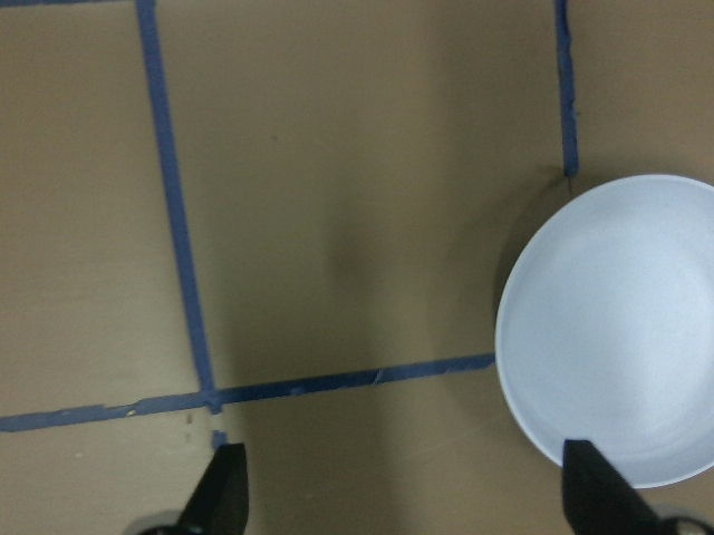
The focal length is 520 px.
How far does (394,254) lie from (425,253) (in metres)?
0.020

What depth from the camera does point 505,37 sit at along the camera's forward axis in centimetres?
31.5

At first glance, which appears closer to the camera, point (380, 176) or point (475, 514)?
point (380, 176)

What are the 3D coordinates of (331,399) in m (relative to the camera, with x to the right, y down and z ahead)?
(-0.018, 0.082, 0.327)

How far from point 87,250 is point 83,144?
61mm

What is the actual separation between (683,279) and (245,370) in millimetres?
290

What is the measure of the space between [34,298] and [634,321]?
14.71 inches

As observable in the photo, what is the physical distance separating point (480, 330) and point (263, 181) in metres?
0.165

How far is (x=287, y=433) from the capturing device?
1.071ft

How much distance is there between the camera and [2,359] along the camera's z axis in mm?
304

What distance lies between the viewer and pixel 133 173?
30.0cm

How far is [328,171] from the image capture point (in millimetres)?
312

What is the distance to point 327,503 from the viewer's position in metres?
0.334

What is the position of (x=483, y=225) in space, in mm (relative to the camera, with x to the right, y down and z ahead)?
(78, -28, 325)

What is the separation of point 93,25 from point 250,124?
101 mm

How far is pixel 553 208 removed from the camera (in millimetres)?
329

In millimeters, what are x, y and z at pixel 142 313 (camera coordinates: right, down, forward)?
(-130, 26, 309)

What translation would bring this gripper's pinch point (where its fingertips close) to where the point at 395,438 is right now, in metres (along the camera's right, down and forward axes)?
(0.010, 0.052, 0.174)

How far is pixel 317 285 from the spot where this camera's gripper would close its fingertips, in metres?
0.169

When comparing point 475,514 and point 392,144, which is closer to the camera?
point 392,144

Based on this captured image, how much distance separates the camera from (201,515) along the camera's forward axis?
4.41 inches

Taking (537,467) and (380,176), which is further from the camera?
(537,467)

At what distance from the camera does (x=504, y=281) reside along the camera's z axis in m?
0.331

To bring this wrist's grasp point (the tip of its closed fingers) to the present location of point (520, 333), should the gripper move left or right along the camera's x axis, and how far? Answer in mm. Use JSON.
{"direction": "right", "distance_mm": 89}

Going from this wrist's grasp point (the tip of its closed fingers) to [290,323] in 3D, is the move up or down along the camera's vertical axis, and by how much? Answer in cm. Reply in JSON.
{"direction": "up", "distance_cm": 2.4}
